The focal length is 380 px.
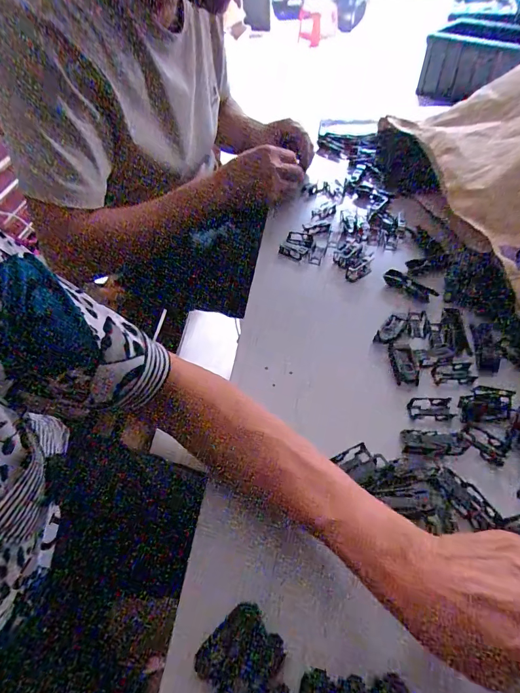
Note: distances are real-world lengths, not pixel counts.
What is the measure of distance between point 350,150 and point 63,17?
51.6cm

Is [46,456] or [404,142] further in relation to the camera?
[404,142]

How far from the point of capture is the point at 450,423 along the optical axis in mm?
353

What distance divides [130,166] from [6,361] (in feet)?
1.33

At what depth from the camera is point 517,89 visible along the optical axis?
620mm

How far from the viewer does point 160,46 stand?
21.90 inches

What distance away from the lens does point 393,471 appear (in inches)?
12.50

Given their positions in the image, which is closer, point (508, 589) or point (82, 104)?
point (508, 589)

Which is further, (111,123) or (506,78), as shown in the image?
(506,78)

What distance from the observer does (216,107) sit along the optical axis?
0.71 meters

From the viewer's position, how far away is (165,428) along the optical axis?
28.6 centimetres

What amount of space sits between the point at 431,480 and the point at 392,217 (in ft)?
1.33

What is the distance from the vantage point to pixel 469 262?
45.7 cm

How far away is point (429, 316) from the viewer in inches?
17.20

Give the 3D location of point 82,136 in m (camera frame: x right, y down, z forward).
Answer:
(-0.227, -0.268, 0.481)

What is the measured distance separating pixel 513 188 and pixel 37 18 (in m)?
0.58

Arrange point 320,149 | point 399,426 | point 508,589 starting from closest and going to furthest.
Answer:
point 508,589 < point 399,426 < point 320,149

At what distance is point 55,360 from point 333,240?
1.436 feet

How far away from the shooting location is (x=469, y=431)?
0.34 metres

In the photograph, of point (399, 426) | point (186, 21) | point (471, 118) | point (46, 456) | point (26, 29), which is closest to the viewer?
point (46, 456)

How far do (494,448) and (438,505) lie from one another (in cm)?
8.1

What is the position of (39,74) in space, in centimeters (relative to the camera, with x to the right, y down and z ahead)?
(-25.5, -31.4, 43.5)

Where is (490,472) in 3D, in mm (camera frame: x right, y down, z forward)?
(197, 107, 320)
